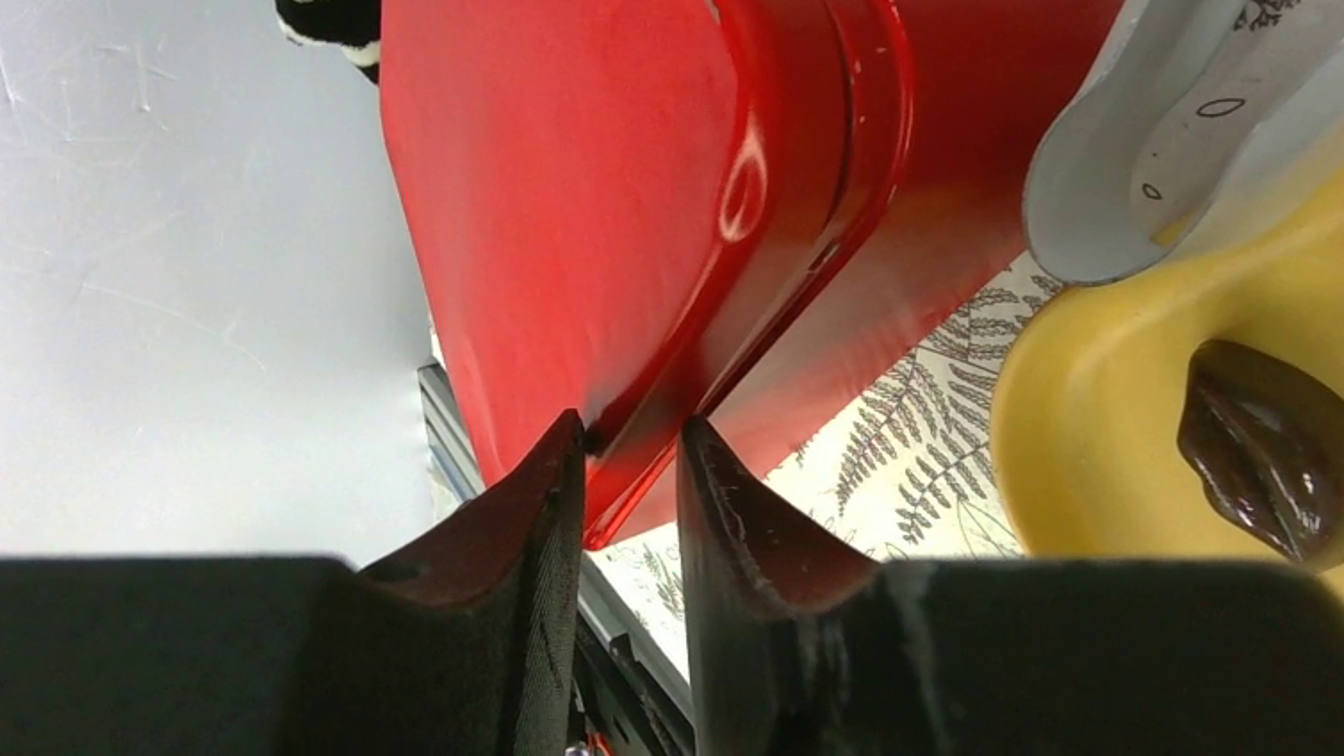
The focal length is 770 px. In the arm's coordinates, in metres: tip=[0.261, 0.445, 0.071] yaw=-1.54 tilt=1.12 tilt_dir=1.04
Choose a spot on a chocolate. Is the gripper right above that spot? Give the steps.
Chocolate: at (1280, 451)
Going straight down, the gripper lands at: (858, 369)
Gap right in the picture ≈ 0.081 m
Gap up in the picture ≈ 0.020 m (measured in the arm's xy plane; from this camera angle, the point appears below the landing spot)
Picture right, in the arm's axes = (cos(yaw), sin(yaw)) = (cos(-1.54), sin(-1.54)) = (0.031, -1.000)
Picture up, in the arm's axes = (-sin(yaw), cos(yaw)) = (1.000, 0.031)
Move = gap right × picture right + gap up × picture up = 0.081 × (0.031, -1.000) + 0.020 × (1.000, 0.031) = (0.023, -0.080) m
Goal = tip + move = (0.261, 0.445) + (0.023, -0.080) = (0.284, 0.365) m
Length of the move = √(0.023² + (-0.080)²) = 0.083 m
Lined up (within 0.02 m)? 0.083 ≥ 0.02, so no
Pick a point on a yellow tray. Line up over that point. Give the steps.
Yellow tray: at (1102, 496)
Going straight down, the gripper lands at: (858, 369)
Gap right in the picture ≈ 0.057 m
Gap up in the picture ≈ -0.004 m
Picture right, in the arm's axes = (cos(yaw), sin(yaw)) = (cos(-1.54), sin(-1.54)) = (0.031, -1.000)
Picture up, in the arm's axes = (-sin(yaw), cos(yaw)) = (1.000, 0.031)
Move = gap right × picture right + gap up × picture up = 0.057 × (0.031, -1.000) + (-0.004) × (1.000, 0.031) = (-0.002, -0.057) m
Goal = tip + move = (0.261, 0.445) + (-0.002, -0.057) = (0.259, 0.388) m
Length of the move = √((-0.002)² + (-0.057)²) = 0.057 m
Lined up already (within 0.02 m)? 0.057 ≥ 0.02, so no
